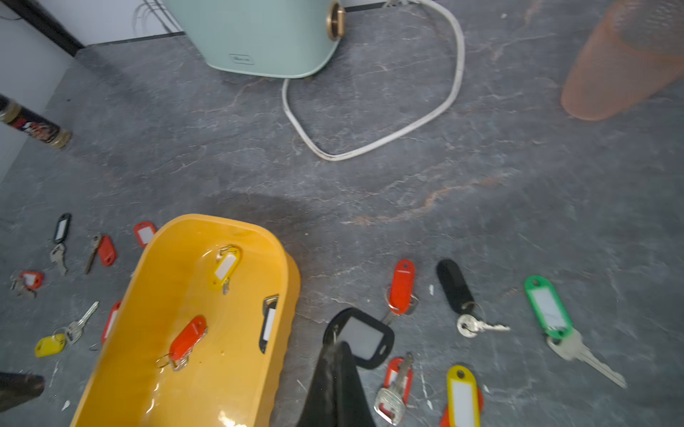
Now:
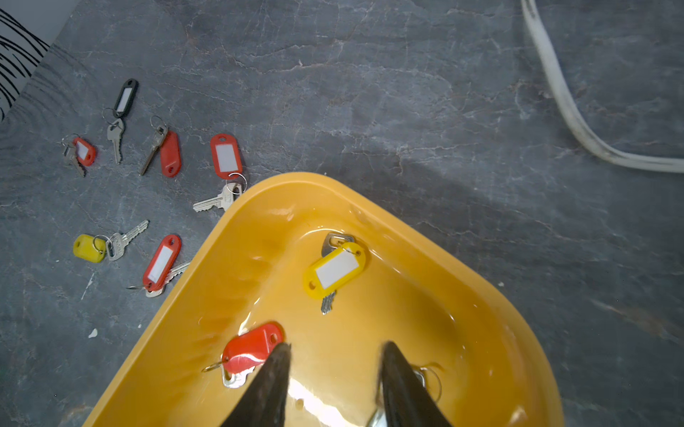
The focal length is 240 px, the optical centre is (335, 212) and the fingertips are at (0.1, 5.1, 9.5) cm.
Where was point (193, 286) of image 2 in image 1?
[132, 306]
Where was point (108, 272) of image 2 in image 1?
[70, 353]
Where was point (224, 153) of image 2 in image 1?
[144, 233]
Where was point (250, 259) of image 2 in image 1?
[170, 282]
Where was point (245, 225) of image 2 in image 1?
[160, 256]
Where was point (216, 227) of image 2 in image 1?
[139, 261]
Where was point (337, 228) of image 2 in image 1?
[221, 244]
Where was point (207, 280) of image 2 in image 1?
[142, 302]
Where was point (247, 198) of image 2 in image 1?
[155, 237]
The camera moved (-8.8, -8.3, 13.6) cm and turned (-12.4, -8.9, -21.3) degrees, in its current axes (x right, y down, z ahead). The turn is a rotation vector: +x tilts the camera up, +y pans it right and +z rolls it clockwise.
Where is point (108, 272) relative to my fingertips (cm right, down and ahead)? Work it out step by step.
In image 1: (70, 353)
Lens distortion: small, but non-square pixels can throw off triangulation
Estimated depth ≈ 23.3 cm
Right of the camera ≈ -22.1 cm
Down from the camera ≈ 5.5 cm
From the fingertips = (right, down, depth) − fingertips = (-22.1, 5.5, 23.3) − (0.1, 5.1, 9.5) = (-22.2, 0.4, 13.8) cm
Is that point where the fingertips would close? no
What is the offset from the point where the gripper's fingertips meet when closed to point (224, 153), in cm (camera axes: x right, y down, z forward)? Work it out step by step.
In image 1: (144, 233)
Lens distortion: small, but non-square pixels can throw off triangulation
Estimated depth ≈ 21.2 cm
Right of the camera ≈ -9.8 cm
Down from the camera ≈ -4.8 cm
From the fingertips = (right, down, depth) − fingertips = (-9.8, -4.8, 21.2) − (0.1, 5.1, 9.5) = (-9.9, -9.9, 11.7) cm
Is that point where the fingertips would close? no
